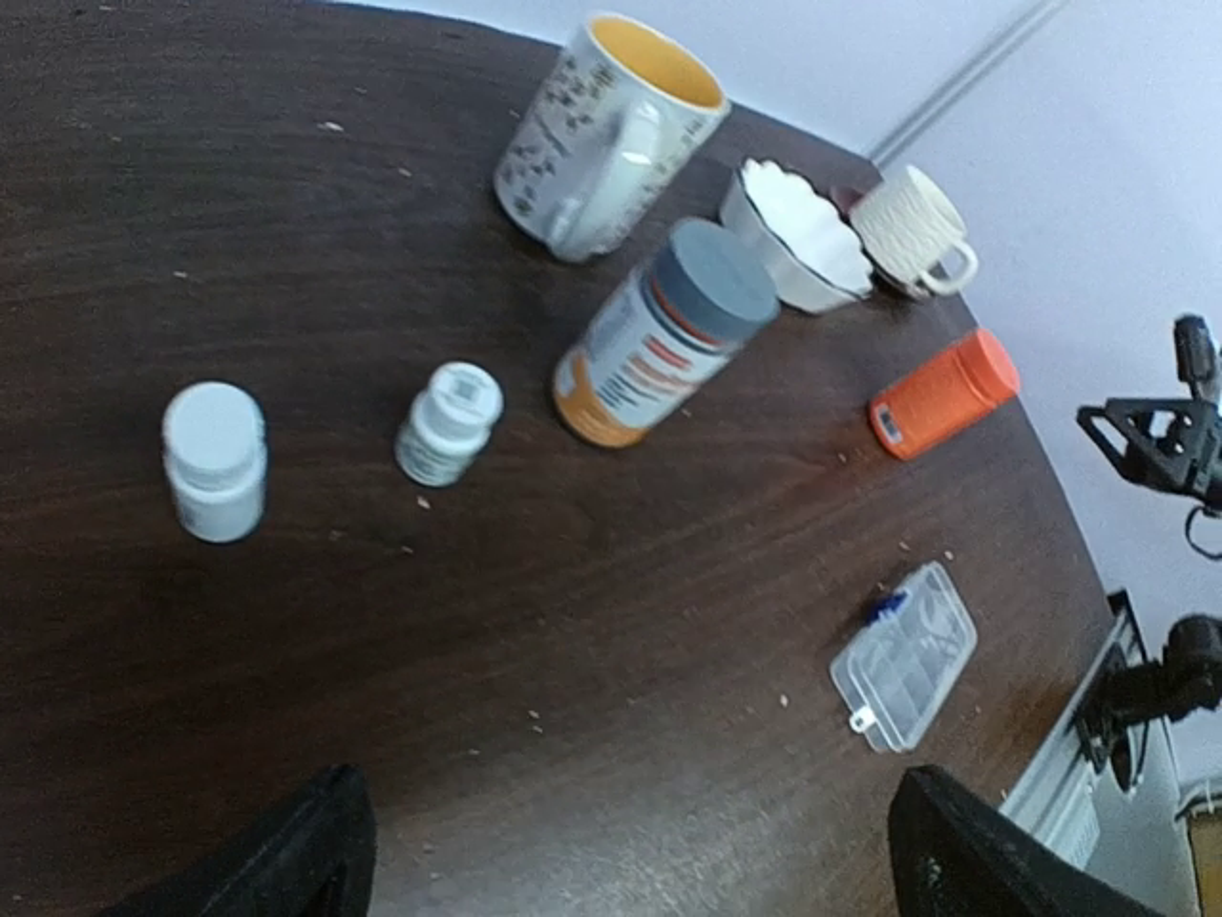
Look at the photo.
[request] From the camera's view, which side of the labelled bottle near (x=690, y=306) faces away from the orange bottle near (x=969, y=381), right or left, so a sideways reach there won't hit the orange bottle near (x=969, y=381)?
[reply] left
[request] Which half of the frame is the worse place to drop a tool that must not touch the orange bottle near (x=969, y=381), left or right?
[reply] right
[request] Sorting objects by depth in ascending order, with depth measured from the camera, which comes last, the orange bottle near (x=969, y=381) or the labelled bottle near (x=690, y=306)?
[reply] the orange bottle
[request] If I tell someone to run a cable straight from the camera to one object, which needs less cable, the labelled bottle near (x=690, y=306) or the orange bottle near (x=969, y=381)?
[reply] the labelled bottle
